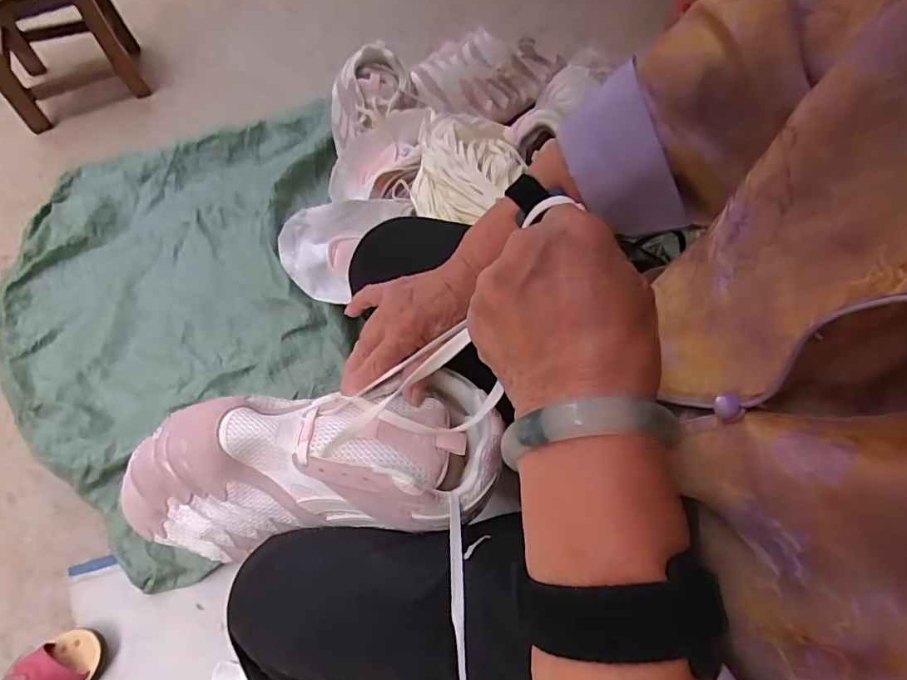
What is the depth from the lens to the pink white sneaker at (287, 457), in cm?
40.2
